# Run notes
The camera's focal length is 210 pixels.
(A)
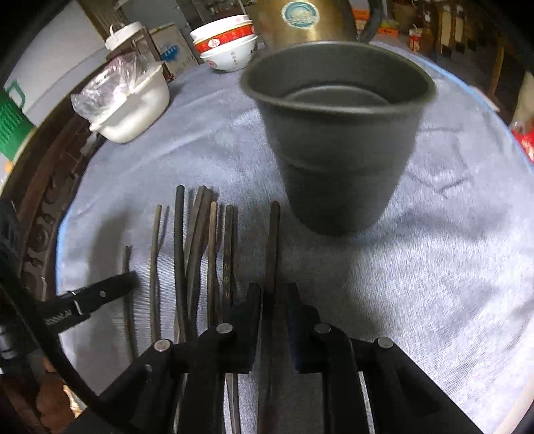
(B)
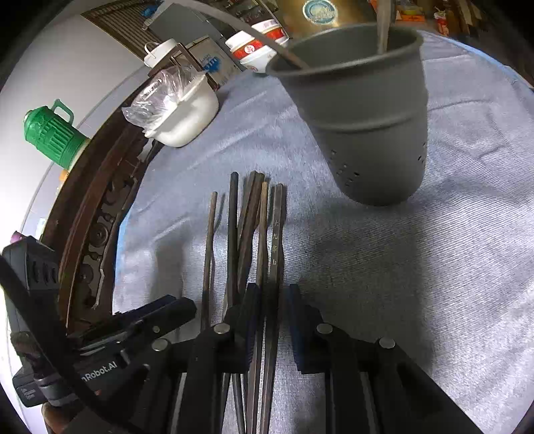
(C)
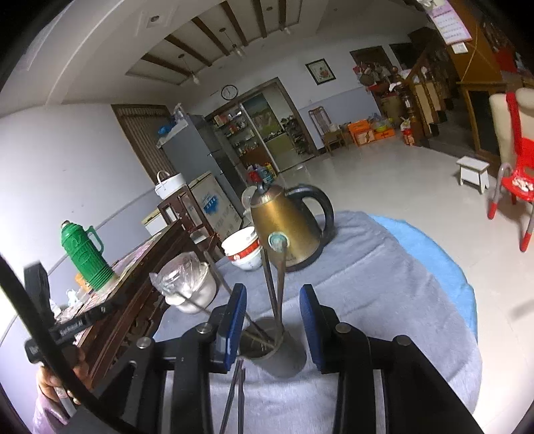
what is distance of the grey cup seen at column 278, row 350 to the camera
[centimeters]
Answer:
25.6
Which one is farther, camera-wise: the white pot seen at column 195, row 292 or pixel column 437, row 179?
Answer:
pixel column 437, row 179
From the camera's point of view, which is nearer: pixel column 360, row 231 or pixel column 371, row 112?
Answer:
pixel column 360, row 231
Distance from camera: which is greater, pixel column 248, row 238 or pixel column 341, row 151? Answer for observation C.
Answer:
pixel column 341, row 151
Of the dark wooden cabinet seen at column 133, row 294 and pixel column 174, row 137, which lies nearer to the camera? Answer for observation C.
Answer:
dark wooden cabinet seen at column 133, row 294
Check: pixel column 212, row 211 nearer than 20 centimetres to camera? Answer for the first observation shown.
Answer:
Yes
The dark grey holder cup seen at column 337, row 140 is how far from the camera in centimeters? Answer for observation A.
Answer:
5.7
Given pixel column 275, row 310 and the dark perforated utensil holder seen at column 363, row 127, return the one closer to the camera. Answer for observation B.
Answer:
dark perforated utensil holder seen at column 363, row 127
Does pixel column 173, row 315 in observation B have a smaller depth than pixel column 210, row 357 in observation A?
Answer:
No
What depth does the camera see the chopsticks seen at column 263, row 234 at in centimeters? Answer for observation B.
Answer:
16.0
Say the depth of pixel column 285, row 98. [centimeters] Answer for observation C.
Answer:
377.5
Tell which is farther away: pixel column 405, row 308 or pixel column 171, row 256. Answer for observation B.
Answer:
pixel column 171, row 256
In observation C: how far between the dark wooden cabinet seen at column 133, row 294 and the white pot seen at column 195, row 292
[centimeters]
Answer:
29.4
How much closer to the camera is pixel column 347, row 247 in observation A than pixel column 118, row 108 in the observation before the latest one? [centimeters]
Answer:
25.7
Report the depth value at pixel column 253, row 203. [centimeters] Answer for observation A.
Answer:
16.1
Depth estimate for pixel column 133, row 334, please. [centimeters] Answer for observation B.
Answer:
9.4
